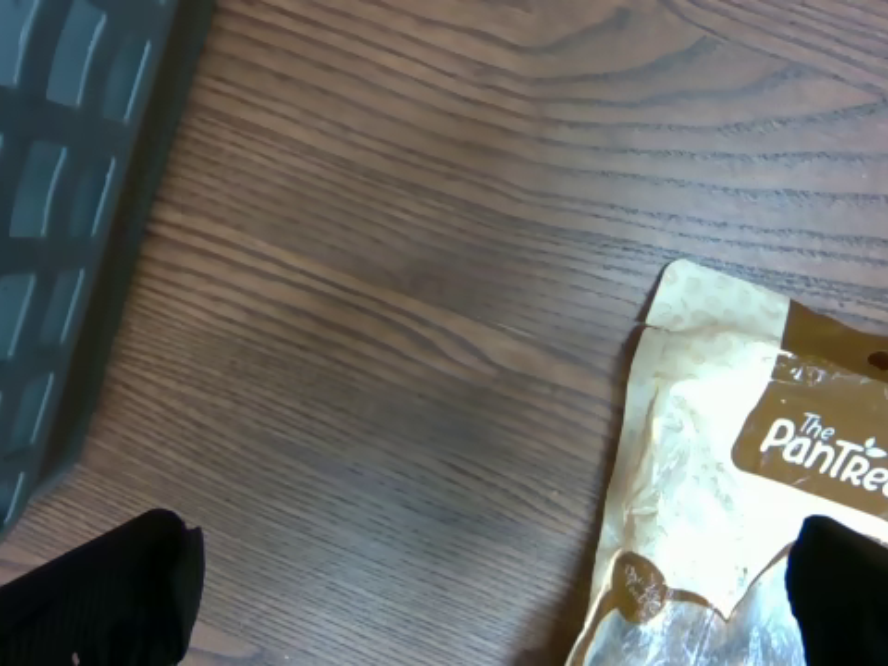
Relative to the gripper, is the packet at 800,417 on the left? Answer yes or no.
No.
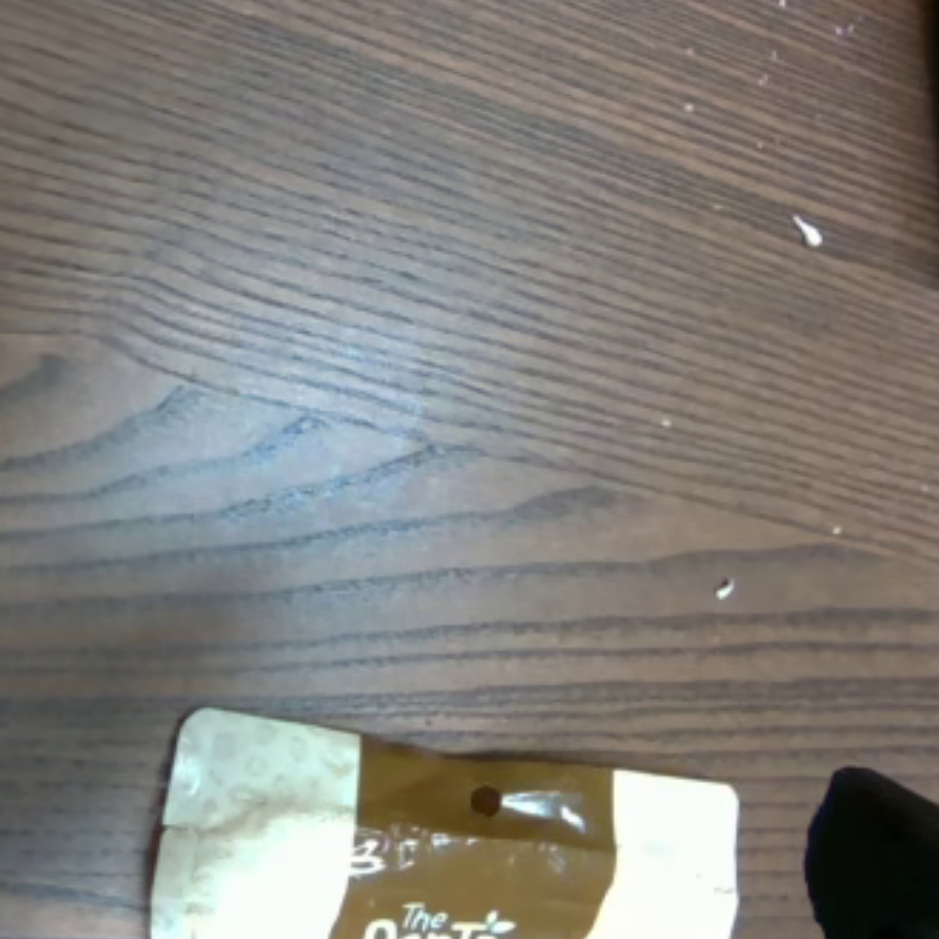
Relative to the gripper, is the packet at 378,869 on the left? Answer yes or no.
No.
